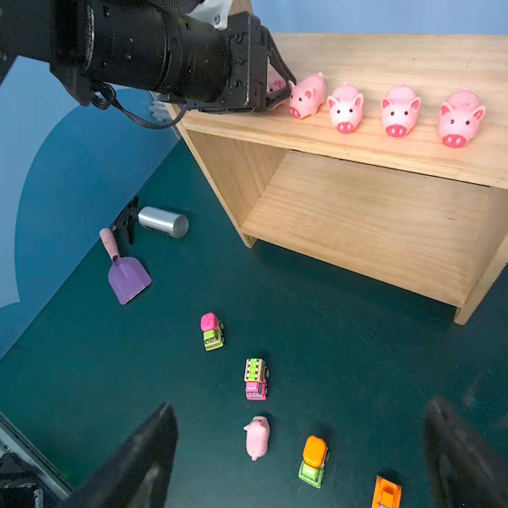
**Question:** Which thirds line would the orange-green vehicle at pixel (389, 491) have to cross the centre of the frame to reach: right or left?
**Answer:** left

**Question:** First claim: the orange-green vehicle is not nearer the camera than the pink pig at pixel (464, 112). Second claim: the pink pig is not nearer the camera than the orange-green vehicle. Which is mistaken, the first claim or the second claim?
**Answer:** the second claim

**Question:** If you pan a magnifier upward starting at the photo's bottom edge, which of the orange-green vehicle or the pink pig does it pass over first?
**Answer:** the orange-green vehicle

